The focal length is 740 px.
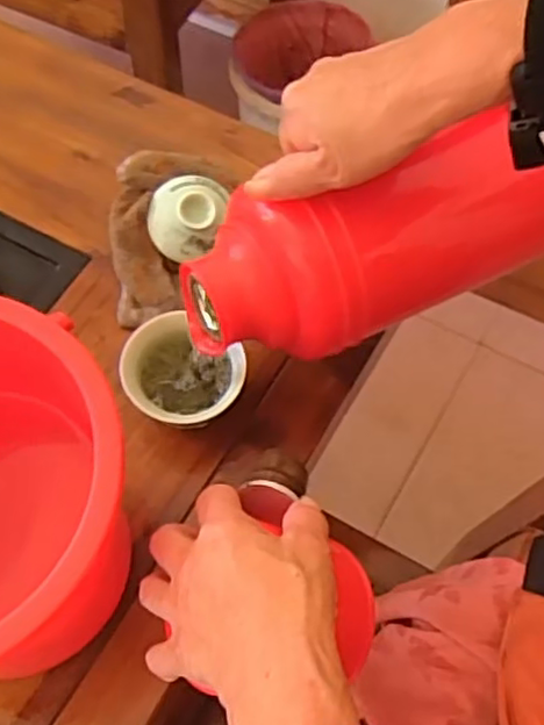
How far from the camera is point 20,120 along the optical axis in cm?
73.3

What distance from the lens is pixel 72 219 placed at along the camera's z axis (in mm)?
679

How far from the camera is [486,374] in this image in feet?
4.727

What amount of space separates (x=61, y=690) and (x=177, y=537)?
190 mm

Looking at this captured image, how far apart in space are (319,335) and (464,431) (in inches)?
36.75

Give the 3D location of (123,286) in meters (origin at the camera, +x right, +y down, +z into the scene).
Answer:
(-0.124, -0.063, 0.622)

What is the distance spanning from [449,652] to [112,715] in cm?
22.8

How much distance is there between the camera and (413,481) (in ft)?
4.248

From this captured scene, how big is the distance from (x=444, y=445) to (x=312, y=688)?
1107mm

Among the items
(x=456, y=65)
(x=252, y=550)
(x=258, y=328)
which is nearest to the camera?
(x=252, y=550)

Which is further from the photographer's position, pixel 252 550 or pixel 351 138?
pixel 351 138

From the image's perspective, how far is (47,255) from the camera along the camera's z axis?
2.178 ft

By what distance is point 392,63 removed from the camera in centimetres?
39.3

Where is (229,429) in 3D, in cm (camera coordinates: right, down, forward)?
(-3.4, 5.4, 58.9)

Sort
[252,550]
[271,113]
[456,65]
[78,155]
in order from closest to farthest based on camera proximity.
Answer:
[252,550] → [456,65] → [78,155] → [271,113]

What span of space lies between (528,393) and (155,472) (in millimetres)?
1011

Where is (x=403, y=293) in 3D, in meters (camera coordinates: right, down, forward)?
(0.089, -0.046, 0.521)

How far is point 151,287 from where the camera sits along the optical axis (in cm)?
61.7

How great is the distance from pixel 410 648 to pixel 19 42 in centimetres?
69.9

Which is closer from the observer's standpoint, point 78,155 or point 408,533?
point 78,155

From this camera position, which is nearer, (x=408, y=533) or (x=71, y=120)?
(x=71, y=120)

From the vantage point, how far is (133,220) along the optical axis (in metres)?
0.622

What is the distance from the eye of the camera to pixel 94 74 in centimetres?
76.6
